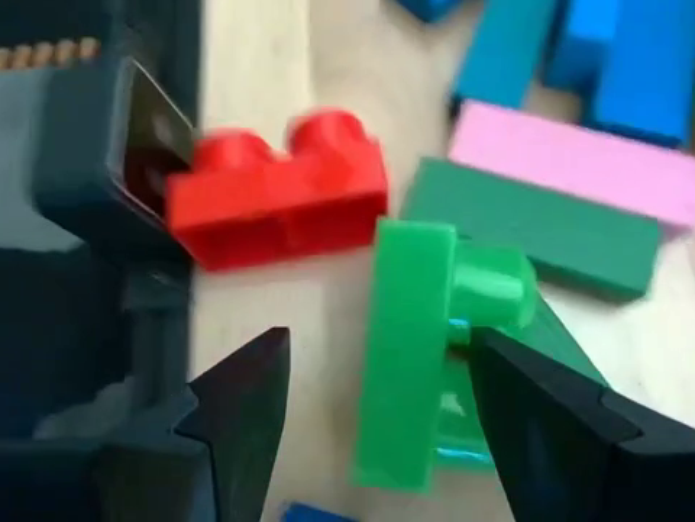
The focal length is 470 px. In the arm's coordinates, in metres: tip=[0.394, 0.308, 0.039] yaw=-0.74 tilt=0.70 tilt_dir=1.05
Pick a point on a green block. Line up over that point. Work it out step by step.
Green block: at (413, 355)
Where the gripper would land: (380, 343)
Offset right in the image ≈ 0.007 m
Offset up in the image ≈ -0.003 m
Image right, in the arm's axes = (cos(yaw), sin(yaw)) = (cos(-0.74), sin(-0.74)) = (0.738, -0.674)
Image up, in the arm's axes = (-sin(yaw), cos(yaw)) = (0.674, 0.738)
Move = offset right × image right + offset up × image up = 0.007 × (0.738, -0.674) + (-0.003) × (0.674, 0.738) = (0.003, -0.007) m
Target = tip + move = (0.394, 0.308) + (0.003, -0.007) = (0.397, 0.301) m
Distance to move = √(0.003² + (-0.007)²) = 0.008 m
Lined up already (within 0.02 m)? 0.008 < 0.02, so yes
